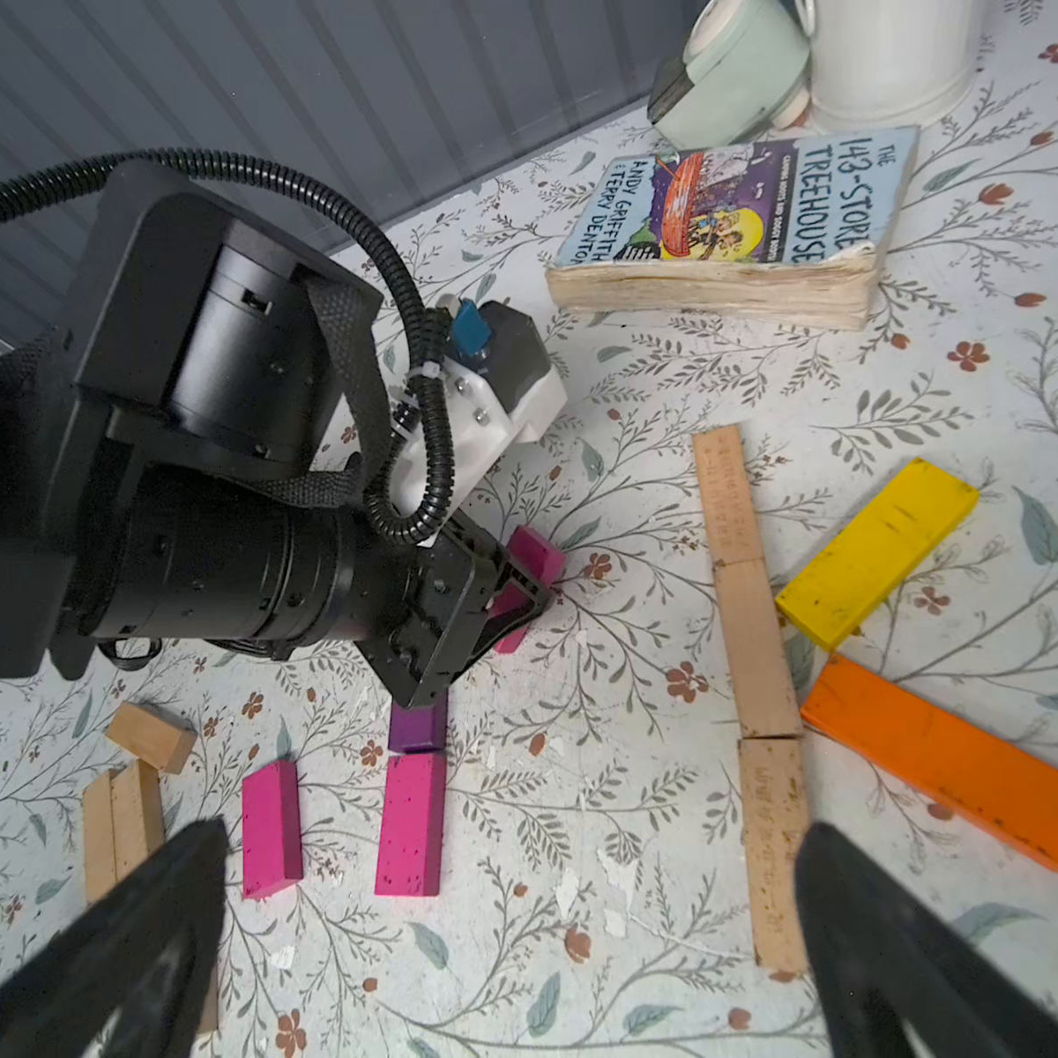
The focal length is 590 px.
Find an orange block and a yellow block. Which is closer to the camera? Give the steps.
Orange block: at (948, 759), depth ≈ 22.1 cm
Yellow block: at (875, 549), depth ≈ 26.3 cm
Comparison: 22.1 < 26.3
Closer to the camera: orange block
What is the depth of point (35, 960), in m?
0.07
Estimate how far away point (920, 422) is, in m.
0.29
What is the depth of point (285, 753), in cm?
36.8
